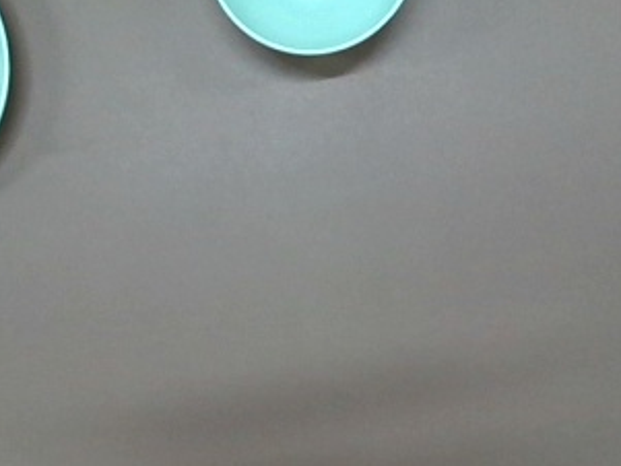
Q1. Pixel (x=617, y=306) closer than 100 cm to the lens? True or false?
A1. true

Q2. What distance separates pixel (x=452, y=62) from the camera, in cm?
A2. 56.0 cm

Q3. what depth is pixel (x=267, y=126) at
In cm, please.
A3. 56.3 cm

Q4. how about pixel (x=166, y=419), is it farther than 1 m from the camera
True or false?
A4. false

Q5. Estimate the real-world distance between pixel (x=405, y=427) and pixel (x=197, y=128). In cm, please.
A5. 25.9 cm

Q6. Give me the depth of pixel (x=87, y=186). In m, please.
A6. 0.566 m

